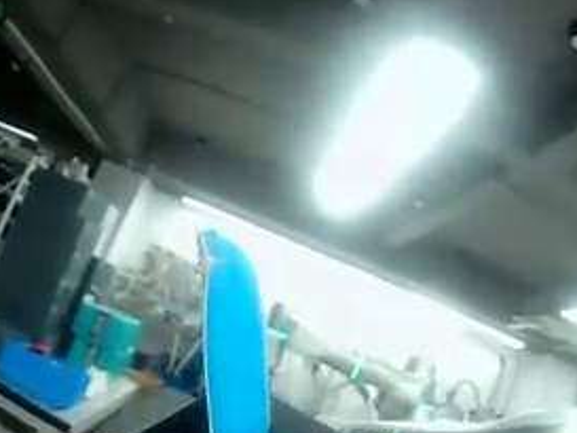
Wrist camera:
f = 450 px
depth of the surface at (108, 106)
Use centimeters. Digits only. 478.8
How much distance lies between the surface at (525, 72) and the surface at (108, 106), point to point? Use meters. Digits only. 4.289
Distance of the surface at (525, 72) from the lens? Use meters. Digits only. 2.374
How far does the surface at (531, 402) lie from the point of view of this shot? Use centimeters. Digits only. 546.8
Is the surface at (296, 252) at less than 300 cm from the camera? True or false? false
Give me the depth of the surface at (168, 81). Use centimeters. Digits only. 438.2
